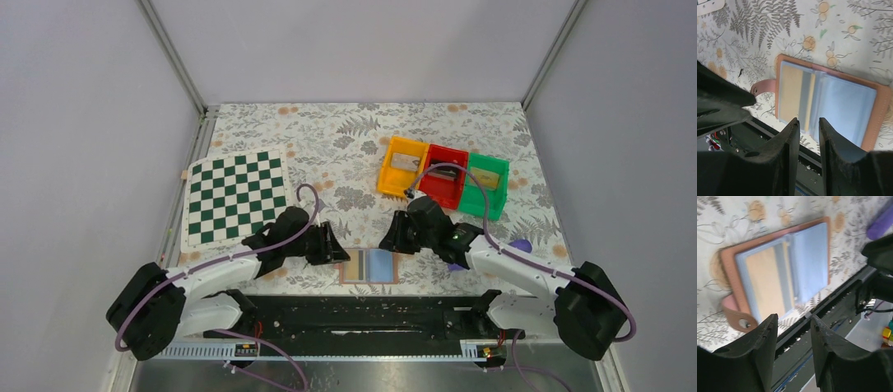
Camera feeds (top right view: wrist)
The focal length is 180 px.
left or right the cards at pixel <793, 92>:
left
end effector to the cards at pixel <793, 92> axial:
84 millimeters
